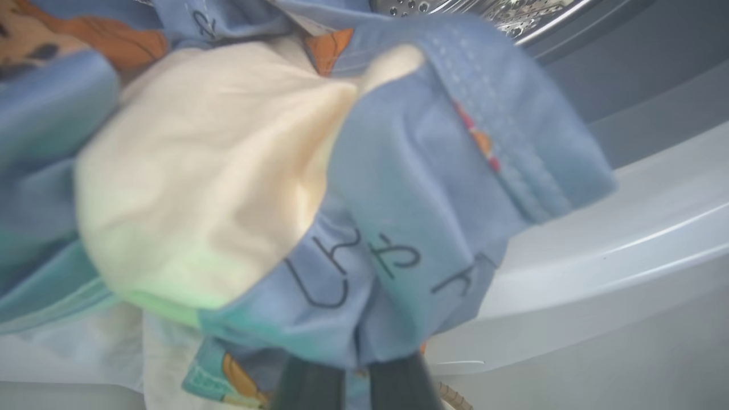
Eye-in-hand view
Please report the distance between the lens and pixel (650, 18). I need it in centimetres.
11

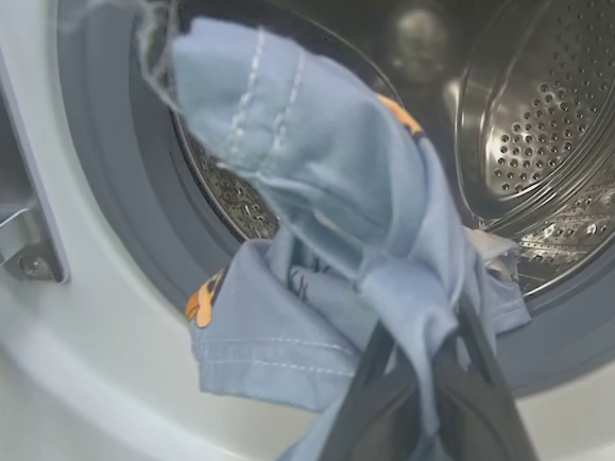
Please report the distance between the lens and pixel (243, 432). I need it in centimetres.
34

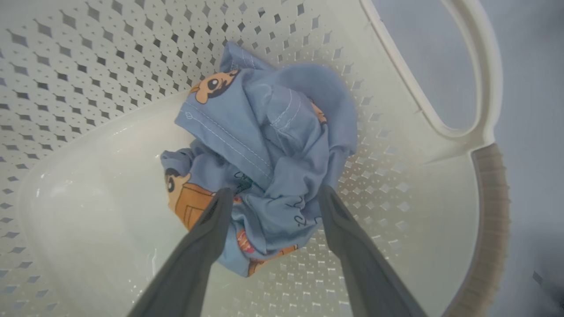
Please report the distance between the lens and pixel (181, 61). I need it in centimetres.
16

